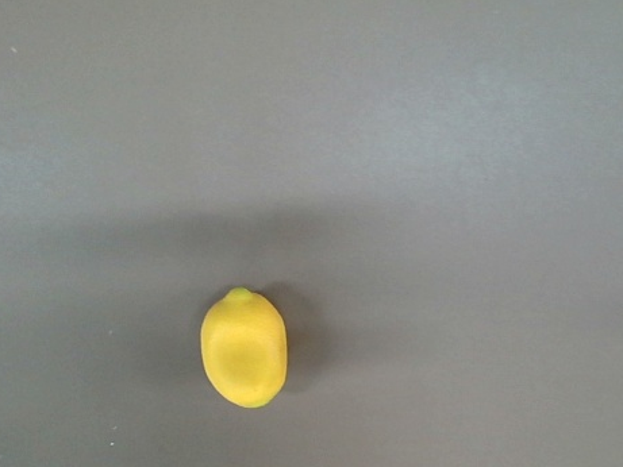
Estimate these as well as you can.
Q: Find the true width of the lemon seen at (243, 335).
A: Around 5.8 centimetres, I'd say.
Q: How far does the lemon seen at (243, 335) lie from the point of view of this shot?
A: Estimated at 36.2 centimetres.
